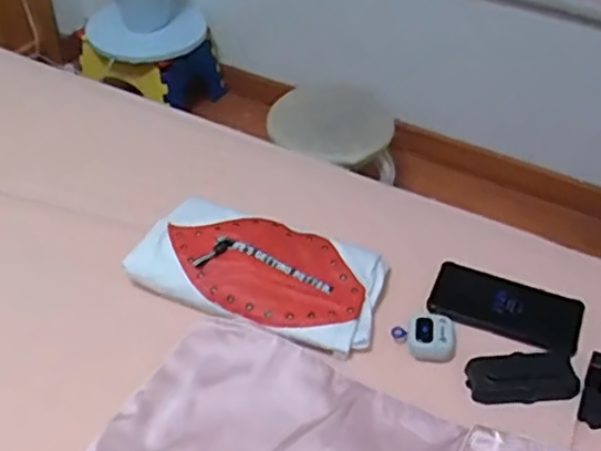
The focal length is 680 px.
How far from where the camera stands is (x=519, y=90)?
5.691ft

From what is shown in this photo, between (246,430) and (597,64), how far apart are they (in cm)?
125.3

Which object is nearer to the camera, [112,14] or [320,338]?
[320,338]

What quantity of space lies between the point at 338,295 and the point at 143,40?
1244 mm

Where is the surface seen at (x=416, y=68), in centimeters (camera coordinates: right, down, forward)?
(31.0, -41.8, 183.8)

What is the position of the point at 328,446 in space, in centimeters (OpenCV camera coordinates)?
(2.6, 20.4, 62.7)

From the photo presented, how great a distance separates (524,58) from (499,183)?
11.74 inches

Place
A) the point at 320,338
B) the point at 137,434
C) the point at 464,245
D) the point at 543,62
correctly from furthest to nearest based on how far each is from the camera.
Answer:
the point at 543,62 → the point at 464,245 → the point at 320,338 → the point at 137,434

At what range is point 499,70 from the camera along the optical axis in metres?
1.71

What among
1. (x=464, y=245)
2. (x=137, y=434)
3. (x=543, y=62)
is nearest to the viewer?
(x=137, y=434)

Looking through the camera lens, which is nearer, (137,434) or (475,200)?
(137,434)

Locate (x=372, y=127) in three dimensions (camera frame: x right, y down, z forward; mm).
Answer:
(149, -201, 1422)

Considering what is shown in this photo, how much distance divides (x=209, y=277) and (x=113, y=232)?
0.547 feet

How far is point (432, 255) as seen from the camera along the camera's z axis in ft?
3.13

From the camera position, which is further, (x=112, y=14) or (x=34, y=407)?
(x=112, y=14)

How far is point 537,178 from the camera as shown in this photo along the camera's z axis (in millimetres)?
1613

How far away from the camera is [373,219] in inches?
38.70

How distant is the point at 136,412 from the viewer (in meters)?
0.67

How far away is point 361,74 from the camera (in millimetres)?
1922

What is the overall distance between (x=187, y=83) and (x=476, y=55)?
2.423 ft

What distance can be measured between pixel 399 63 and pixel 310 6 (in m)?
0.28

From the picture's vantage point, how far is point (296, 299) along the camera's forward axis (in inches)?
29.43

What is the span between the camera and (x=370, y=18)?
1746mm
